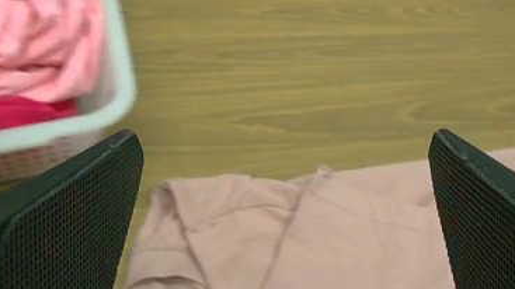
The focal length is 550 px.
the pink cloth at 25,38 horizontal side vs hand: left
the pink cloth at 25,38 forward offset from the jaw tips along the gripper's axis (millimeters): 203
